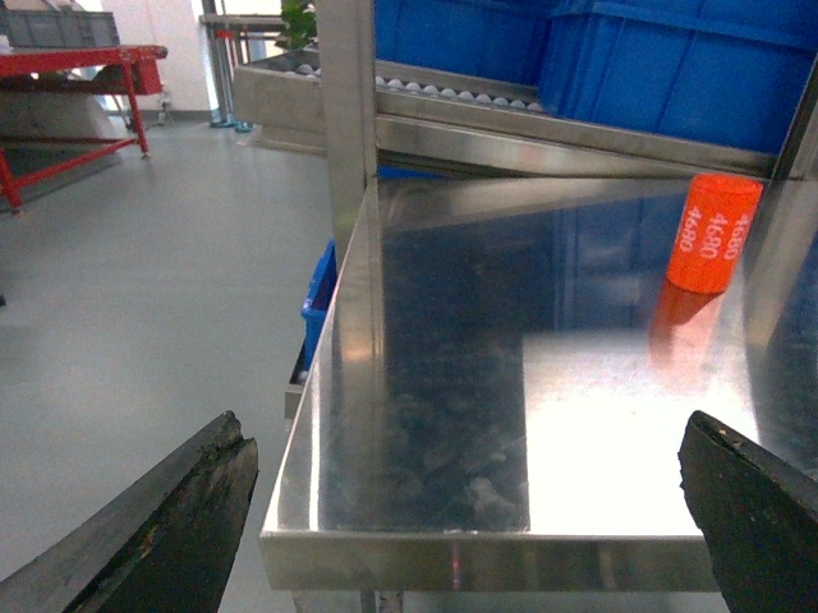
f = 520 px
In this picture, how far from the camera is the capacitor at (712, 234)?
Somewhere near 0.385 meters.
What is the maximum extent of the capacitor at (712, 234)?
It comes to about 0.094 meters.
